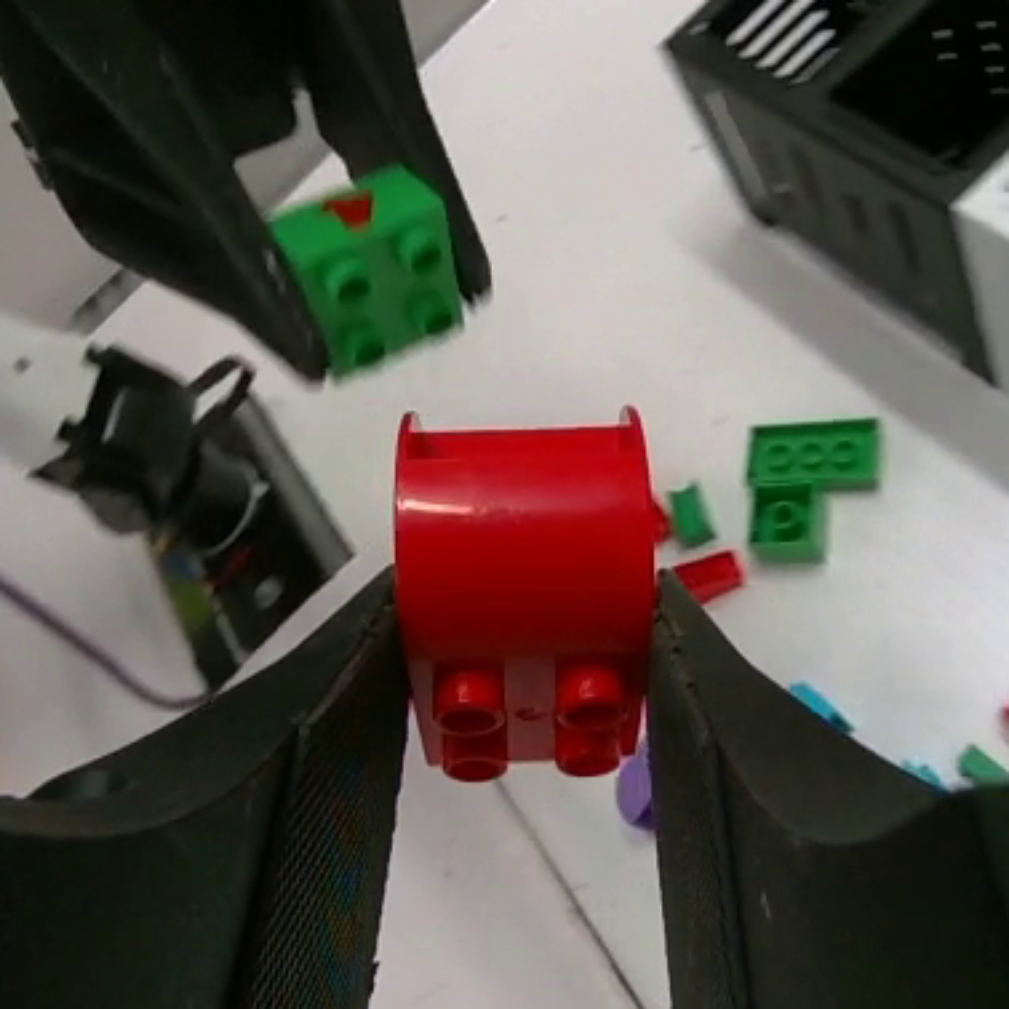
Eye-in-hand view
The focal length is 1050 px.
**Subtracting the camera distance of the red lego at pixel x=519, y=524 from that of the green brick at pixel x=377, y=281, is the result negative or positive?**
Positive.

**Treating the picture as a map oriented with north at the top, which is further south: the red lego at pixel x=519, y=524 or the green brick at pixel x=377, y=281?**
The red lego.

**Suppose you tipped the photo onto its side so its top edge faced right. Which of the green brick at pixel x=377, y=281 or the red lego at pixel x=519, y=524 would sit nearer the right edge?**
The green brick.

